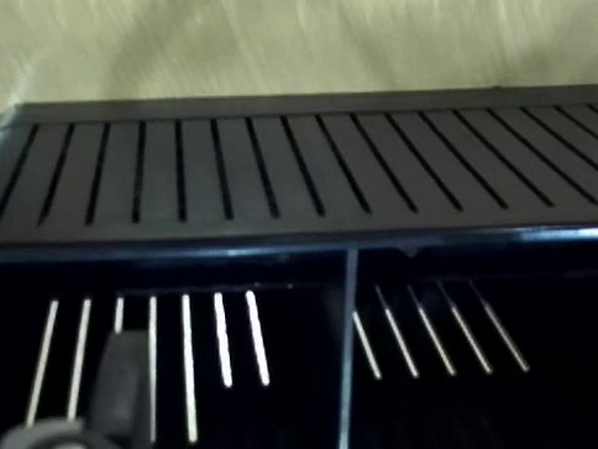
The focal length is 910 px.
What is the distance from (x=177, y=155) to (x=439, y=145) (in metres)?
0.068

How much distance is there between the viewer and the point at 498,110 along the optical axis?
0.894 feet

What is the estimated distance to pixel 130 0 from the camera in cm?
25.4

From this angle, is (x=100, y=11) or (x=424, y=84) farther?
(x=424, y=84)

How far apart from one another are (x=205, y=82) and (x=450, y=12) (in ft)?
0.260

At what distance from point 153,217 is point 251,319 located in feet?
0.275

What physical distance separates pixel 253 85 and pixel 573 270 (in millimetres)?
113

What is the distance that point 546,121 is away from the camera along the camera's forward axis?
0.263 metres

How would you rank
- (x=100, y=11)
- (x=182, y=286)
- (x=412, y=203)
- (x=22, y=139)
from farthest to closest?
(x=182, y=286), (x=100, y=11), (x=22, y=139), (x=412, y=203)

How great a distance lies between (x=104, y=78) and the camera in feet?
0.857

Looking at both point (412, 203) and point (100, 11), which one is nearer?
point (412, 203)

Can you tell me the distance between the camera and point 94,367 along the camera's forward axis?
0.771ft

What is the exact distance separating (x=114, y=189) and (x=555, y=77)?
168 millimetres

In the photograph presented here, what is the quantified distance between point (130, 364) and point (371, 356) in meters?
0.120

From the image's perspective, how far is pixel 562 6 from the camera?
0.973ft

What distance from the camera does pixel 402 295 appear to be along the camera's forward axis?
0.282 meters

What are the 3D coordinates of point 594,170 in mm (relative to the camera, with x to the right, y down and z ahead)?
(71, -13, 226)

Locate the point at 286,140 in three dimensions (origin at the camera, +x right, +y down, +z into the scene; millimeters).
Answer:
(-4, -22, 237)

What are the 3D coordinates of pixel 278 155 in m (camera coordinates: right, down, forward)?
(-0.005, -0.017, 0.226)

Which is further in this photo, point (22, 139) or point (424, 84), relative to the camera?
point (424, 84)

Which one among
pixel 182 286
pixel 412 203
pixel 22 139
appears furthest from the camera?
pixel 182 286

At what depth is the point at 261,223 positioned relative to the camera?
0.186 metres

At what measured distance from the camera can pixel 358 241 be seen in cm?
18.6
